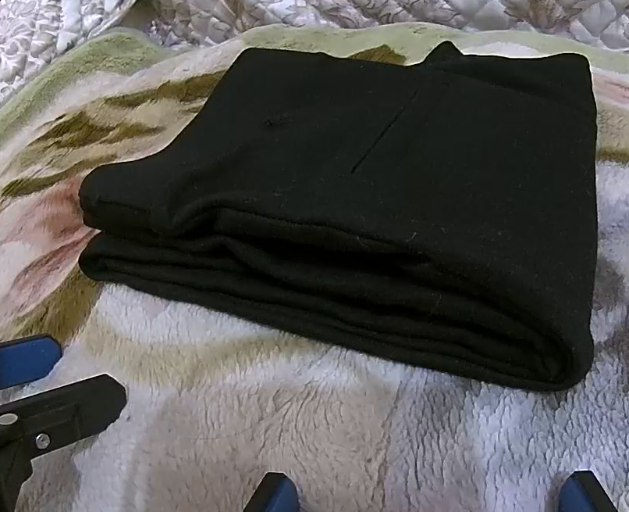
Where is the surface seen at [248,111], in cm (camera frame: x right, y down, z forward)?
(-3.6, -7.5, 24.1)

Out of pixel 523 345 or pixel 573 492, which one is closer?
pixel 573 492

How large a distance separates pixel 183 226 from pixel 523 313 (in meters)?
0.113

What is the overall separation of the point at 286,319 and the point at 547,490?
93 mm

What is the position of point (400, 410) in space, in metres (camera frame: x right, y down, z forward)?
(0.023, 0.041, 0.122)

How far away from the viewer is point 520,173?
0.490 ft

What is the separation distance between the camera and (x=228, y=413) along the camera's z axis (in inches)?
5.36

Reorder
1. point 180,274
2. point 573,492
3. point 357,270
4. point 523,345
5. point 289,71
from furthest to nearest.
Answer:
1. point 289,71
2. point 180,274
3. point 357,270
4. point 523,345
5. point 573,492

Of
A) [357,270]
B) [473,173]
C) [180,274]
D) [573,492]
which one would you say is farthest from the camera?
[180,274]

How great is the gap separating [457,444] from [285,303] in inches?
2.75

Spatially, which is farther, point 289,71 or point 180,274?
point 289,71

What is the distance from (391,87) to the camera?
0.230 m

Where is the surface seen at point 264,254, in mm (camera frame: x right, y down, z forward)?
(-16, -1, 149)

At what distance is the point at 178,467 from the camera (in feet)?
0.417

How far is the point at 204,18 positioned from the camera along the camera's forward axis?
519mm

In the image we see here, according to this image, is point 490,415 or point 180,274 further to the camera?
point 180,274

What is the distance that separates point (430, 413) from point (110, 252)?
0.479 ft

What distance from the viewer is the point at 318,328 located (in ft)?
0.478

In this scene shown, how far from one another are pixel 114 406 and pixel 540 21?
418mm

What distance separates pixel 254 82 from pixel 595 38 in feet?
0.972

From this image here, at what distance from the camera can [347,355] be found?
140 mm

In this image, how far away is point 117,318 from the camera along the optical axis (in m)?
0.188

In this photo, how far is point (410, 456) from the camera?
11.2 cm
